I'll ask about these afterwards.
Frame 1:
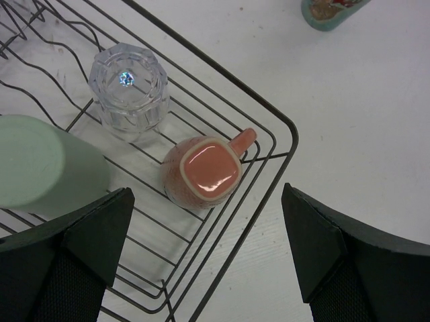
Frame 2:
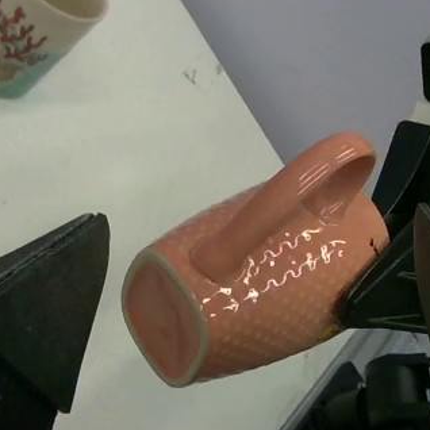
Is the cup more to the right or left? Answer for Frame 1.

left

